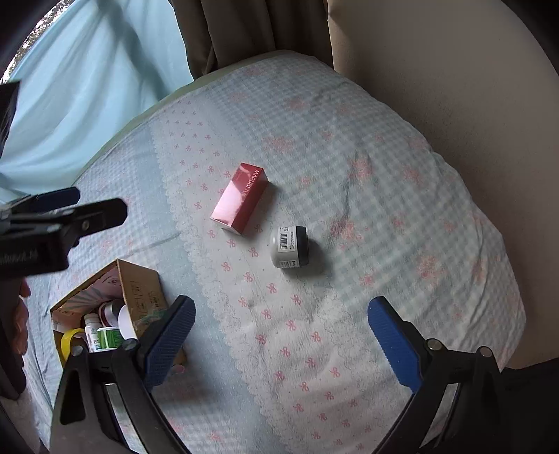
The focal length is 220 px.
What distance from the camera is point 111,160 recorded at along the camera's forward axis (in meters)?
0.451

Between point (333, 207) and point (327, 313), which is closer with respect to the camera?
point (327, 313)

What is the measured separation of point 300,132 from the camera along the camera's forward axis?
0.371m

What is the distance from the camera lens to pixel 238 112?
41.4 cm

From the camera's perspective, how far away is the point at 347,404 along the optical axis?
226 mm

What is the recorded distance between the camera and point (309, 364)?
0.855ft

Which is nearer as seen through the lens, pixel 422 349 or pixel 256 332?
pixel 422 349

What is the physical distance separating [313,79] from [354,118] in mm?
178

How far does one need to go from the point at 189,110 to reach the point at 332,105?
358 millimetres

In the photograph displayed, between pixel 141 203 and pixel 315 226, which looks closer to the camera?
pixel 315 226

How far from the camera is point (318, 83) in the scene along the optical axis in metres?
0.416

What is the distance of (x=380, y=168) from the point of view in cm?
32.4

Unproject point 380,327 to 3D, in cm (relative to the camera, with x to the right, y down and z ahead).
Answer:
(5.2, 4.6, 9.5)

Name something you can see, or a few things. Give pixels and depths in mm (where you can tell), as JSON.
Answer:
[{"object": "red box", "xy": [241, 197], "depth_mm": 308}, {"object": "beige wall", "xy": [454, 105]}, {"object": "jar", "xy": [289, 246], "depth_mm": 266}]

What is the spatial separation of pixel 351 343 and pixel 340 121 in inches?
15.45

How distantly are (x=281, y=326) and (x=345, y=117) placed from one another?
400 millimetres

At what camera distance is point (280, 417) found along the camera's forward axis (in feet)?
0.773

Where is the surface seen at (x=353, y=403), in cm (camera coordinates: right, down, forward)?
(10.5, 23.5, 22.5)
